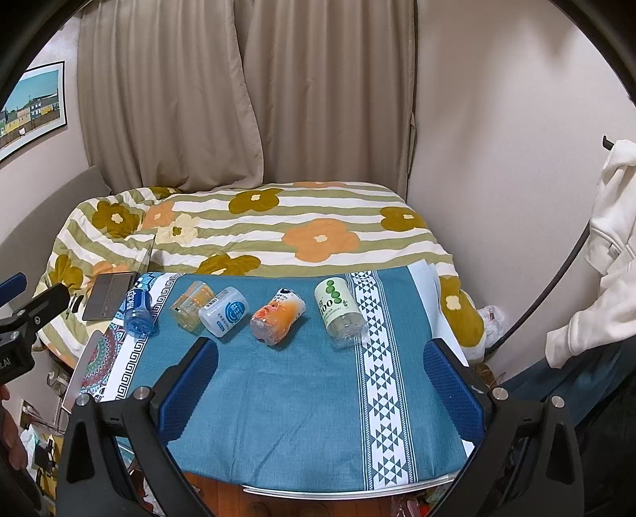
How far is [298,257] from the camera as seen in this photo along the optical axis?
83.9 centimetres

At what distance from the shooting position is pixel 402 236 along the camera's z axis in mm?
905

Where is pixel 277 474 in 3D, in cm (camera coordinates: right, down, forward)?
(-5.1, 25.5, 22.5)

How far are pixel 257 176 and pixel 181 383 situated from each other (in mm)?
1341

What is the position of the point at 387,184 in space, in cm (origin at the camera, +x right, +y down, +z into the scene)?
(44.9, -56.0, 147.4)

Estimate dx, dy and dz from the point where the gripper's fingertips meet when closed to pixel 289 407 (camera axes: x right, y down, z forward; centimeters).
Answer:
(-4.0, 15.4, 17.2)

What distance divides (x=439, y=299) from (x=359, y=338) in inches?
6.12

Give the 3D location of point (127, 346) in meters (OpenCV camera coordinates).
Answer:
(-0.370, 0.146, 0.350)

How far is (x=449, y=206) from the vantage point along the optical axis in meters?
0.982

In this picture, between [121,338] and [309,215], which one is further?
[309,215]

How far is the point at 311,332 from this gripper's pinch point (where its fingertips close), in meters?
0.280

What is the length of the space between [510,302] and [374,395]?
0.653 meters

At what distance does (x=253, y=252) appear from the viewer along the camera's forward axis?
866 mm

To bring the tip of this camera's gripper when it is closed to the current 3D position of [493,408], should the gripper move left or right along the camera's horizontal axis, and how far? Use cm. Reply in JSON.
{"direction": "right", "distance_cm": 5.9}

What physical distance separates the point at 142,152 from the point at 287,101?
965 millimetres

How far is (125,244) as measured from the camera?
908 mm

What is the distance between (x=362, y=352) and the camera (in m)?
0.370

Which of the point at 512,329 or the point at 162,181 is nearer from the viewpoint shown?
the point at 512,329

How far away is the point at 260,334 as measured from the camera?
14.30 inches

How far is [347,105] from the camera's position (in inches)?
45.31

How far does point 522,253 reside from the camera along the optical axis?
570 mm

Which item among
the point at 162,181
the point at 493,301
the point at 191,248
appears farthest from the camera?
the point at 162,181

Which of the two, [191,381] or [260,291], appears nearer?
[191,381]

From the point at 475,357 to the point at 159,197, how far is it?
1769 millimetres

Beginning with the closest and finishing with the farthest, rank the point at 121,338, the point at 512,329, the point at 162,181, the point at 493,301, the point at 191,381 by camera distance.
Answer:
1. the point at 191,381
2. the point at 121,338
3. the point at 512,329
4. the point at 493,301
5. the point at 162,181

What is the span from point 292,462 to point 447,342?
0.274 metres

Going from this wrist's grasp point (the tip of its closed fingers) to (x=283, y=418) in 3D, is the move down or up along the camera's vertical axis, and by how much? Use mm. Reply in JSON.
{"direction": "down", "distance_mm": 165}
